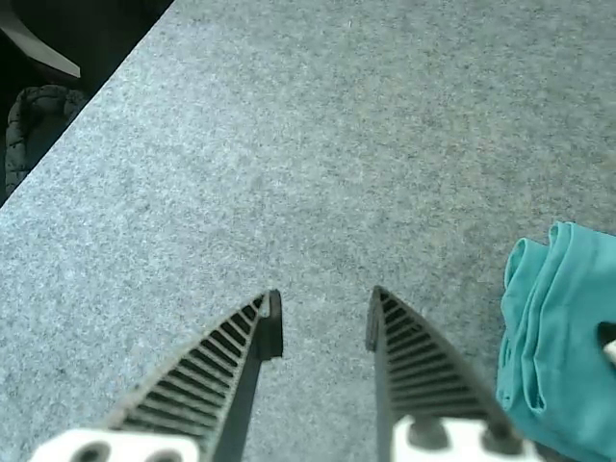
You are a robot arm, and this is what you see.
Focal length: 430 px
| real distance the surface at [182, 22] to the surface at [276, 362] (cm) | 36 |
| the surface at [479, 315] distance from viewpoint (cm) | 30 |
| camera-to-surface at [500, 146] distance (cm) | 35 |
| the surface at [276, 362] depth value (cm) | 31 |
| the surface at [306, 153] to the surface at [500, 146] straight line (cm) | 16 |
